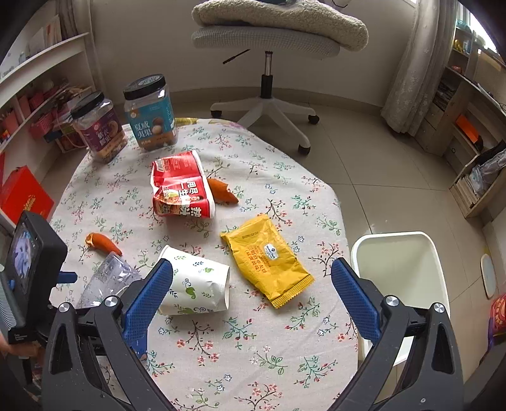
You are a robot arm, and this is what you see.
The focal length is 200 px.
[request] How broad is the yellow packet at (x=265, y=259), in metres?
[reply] 0.072 m
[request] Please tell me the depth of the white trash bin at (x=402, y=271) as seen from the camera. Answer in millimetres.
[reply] 335 mm
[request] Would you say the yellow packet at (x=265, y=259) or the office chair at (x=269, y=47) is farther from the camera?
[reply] the office chair
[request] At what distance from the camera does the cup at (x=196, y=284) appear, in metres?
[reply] 0.187 m
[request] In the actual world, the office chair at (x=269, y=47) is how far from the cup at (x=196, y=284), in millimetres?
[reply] 609 mm
